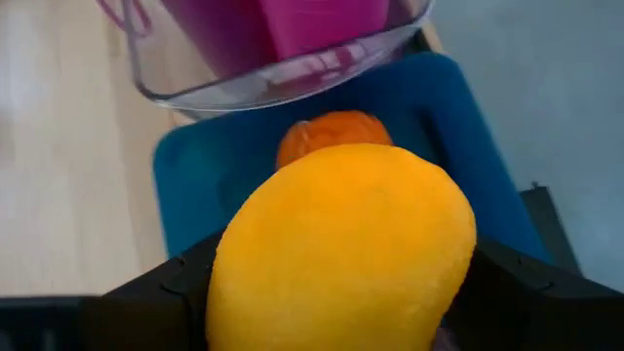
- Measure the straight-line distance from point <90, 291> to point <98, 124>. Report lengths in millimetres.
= 137
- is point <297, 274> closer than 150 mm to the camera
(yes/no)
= yes
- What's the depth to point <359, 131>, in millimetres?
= 177
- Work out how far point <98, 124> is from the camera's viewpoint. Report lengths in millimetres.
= 272
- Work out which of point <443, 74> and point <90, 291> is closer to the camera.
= point <443, 74>
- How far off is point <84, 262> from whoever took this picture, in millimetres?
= 243
